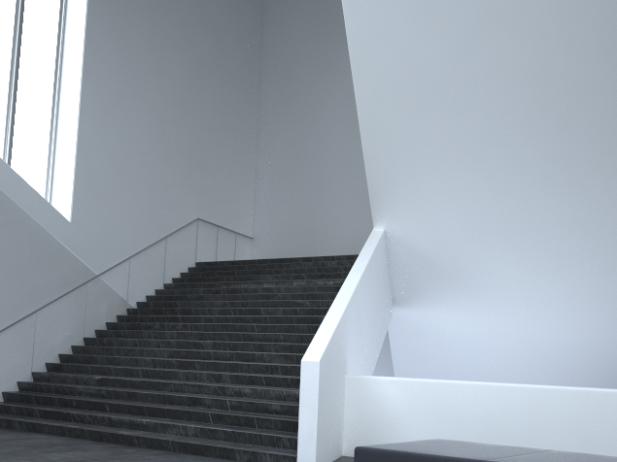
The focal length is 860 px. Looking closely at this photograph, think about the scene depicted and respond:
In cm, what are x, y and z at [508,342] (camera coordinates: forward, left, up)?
(1604, -371, -207)

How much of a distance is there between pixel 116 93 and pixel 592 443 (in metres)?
12.3

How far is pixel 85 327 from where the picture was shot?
16.9m

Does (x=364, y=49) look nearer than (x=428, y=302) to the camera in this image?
Yes

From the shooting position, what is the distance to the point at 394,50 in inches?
495

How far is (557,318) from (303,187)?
10384 mm

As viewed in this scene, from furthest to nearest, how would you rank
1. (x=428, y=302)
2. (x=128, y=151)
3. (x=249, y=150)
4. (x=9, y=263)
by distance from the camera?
(x=249, y=150) > (x=128, y=151) > (x=428, y=302) > (x=9, y=263)

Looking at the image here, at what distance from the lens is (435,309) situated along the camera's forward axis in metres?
16.7

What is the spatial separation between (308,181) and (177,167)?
14.6ft

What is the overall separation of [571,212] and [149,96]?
1030 cm

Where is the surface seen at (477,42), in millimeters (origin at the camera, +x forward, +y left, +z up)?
(11598, -2248, 2514)

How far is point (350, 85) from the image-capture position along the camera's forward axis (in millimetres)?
23305

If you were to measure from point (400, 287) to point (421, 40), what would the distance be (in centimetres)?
605

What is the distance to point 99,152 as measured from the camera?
57.3 ft

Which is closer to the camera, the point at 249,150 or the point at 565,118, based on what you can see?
the point at 565,118

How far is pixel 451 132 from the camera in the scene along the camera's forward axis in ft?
42.9

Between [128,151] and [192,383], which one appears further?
[128,151]

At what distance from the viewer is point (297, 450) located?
388 inches

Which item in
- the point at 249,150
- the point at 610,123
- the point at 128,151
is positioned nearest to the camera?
the point at 610,123

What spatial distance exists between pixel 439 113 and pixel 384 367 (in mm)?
9918

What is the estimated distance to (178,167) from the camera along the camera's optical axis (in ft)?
67.4

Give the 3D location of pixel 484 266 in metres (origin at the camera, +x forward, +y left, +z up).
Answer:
(14.87, -3.02, -0.61)

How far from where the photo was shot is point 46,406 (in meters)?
13.9
